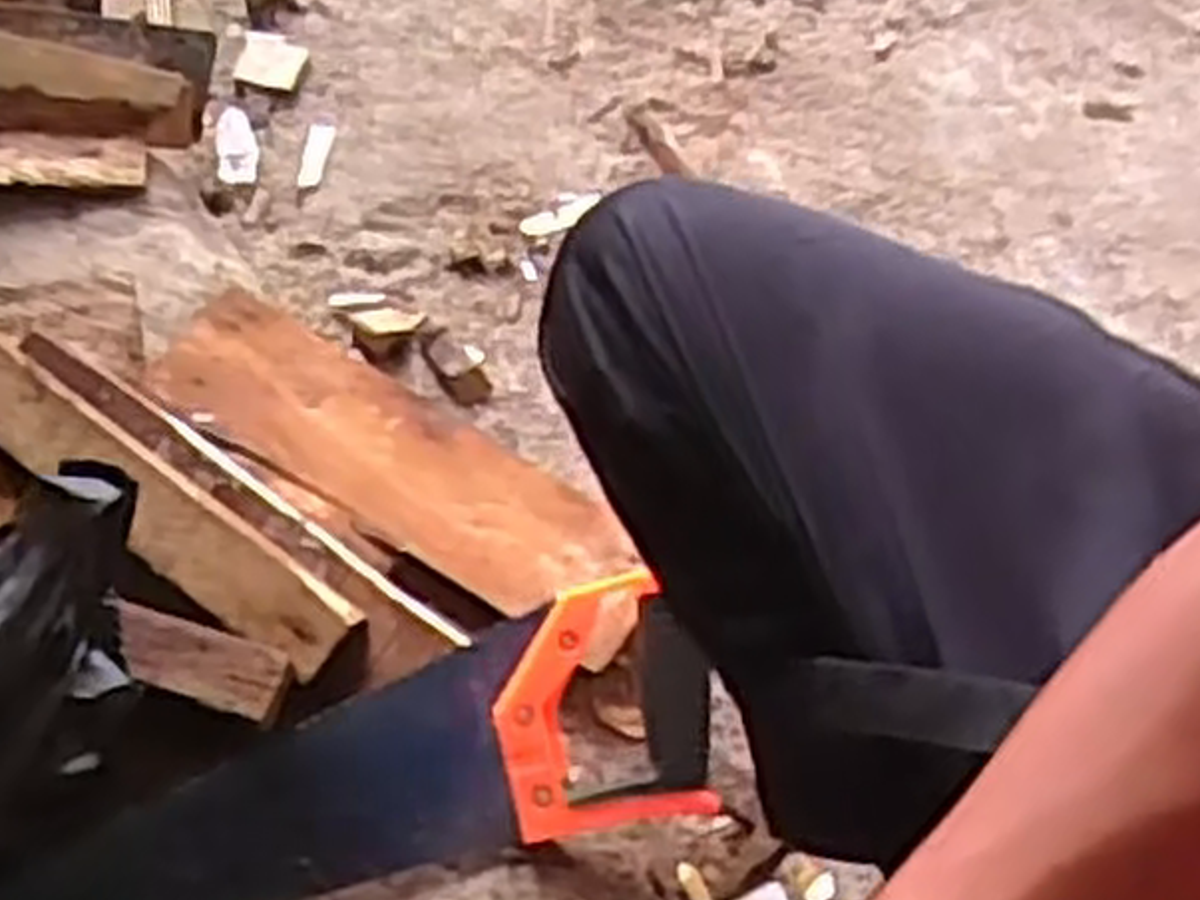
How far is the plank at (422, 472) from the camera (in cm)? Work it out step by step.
Opposite edges: (177, 332), (593, 581)
Actual span ≈ 27.6 cm
Span in the image = √((593 − 177)² + (581 − 332)²) = 485 px
Focal length ≈ 1570 px
Distance from the camera = focal length × actual span ÷ span in the image = 1570 × 27.6 ÷ 485 = 89.3 cm
